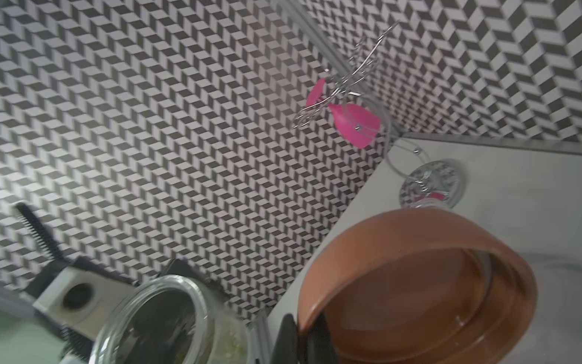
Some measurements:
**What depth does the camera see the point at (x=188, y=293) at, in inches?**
Approximately 7.5 inches

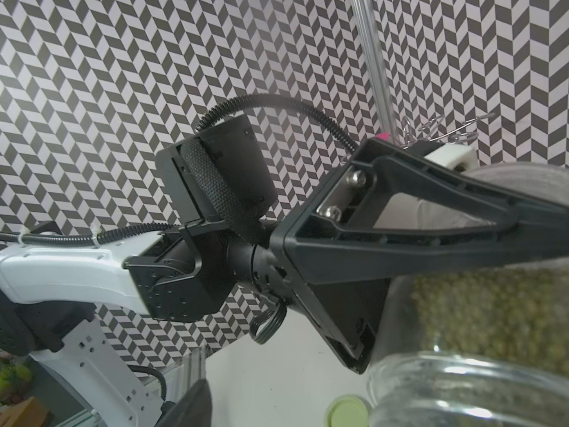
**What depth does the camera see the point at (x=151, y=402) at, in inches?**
Approximately 16.4 inches

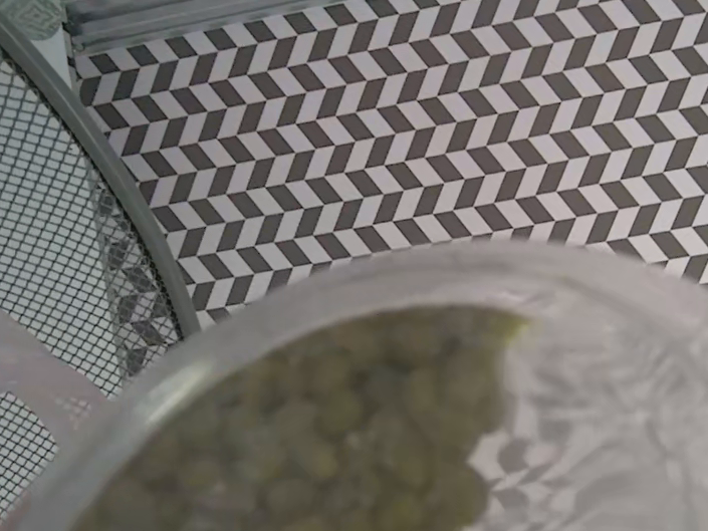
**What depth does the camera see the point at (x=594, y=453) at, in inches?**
Approximately 3.4 inches

